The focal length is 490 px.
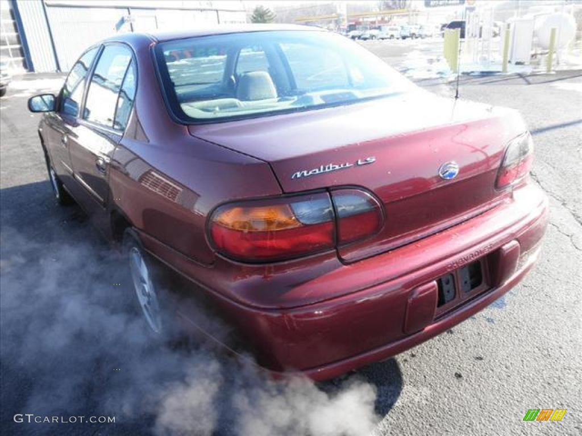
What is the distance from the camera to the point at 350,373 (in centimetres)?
232

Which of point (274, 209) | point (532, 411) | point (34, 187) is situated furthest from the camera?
point (34, 187)

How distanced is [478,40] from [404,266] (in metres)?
17.2

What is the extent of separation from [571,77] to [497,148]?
38.4 ft

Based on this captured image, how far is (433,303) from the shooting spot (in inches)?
71.5

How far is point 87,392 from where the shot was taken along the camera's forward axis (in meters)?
2.35

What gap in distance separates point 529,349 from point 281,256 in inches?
59.7

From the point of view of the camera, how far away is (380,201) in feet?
5.72

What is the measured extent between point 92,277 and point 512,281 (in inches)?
106

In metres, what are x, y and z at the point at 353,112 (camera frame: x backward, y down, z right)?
(-2.20, -0.48, 0.28)

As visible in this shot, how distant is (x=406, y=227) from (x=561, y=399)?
1.07m

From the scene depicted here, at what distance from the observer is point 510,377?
7.38 feet

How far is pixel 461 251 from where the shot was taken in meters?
1.88

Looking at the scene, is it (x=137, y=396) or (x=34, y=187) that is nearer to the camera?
(x=137, y=396)

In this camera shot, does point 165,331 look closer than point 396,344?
No

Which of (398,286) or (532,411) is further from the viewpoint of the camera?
(532,411)

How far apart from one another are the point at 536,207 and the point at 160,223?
168cm

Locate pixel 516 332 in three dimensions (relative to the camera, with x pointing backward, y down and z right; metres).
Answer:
(-2.57, 0.60, 1.18)

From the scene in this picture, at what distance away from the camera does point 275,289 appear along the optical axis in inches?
64.5

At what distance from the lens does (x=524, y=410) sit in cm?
206

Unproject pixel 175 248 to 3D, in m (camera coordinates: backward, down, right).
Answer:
(-2.03, 0.13, -0.48)

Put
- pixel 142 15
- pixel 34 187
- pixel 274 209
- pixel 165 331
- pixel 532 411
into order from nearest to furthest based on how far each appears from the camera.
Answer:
pixel 274 209 → pixel 532 411 → pixel 165 331 → pixel 34 187 → pixel 142 15

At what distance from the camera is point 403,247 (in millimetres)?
1834
